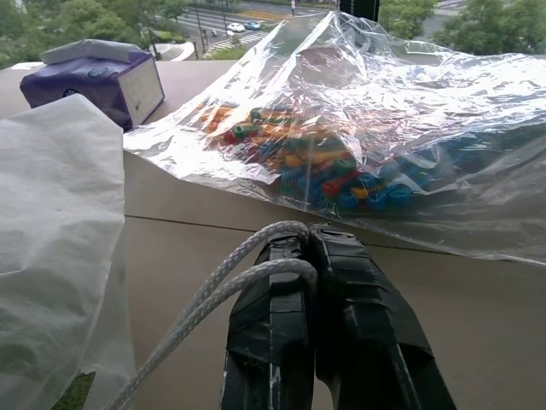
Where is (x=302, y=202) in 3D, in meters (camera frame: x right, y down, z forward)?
(0.021, -0.001, 0.211)

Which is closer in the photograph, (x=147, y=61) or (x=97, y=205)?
(x=97, y=205)

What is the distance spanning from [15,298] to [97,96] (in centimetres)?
28.4

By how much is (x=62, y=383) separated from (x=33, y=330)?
0.069ft

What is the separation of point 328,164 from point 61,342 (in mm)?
160

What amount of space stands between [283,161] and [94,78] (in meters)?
0.233

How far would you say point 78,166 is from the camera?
0.529ft

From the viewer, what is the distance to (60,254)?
0.119 meters

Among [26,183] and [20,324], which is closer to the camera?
[20,324]

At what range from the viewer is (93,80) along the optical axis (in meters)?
0.329

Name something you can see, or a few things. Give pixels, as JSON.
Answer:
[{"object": "clear bag", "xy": [357, 136]}, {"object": "cord", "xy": [231, 285]}]

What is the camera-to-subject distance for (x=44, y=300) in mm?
109

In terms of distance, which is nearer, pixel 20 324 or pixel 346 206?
pixel 20 324

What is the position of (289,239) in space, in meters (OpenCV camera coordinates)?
(0.005, 0.009, 0.083)

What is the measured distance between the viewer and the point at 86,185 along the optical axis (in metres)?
0.154

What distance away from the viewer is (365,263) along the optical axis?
7.2 cm

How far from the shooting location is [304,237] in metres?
0.087

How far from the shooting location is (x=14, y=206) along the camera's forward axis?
0.419 ft
